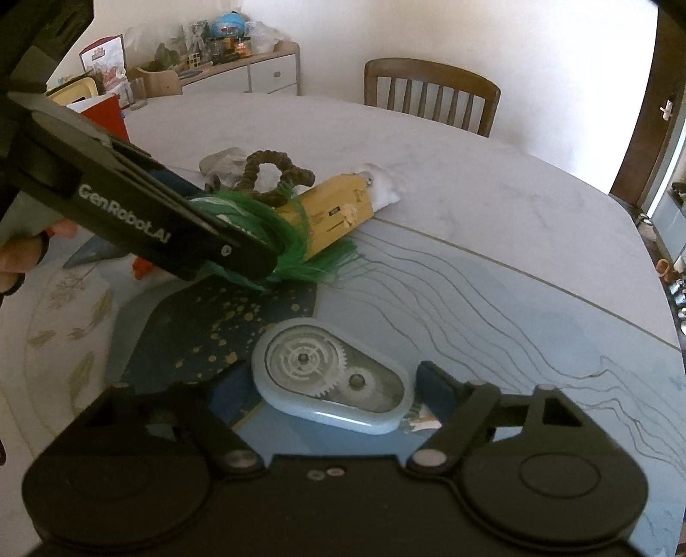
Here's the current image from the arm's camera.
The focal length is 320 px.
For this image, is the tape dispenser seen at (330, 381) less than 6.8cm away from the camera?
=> no
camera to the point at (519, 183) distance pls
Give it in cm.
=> Around 32.2cm.
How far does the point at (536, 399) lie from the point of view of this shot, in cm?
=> 7.4cm.
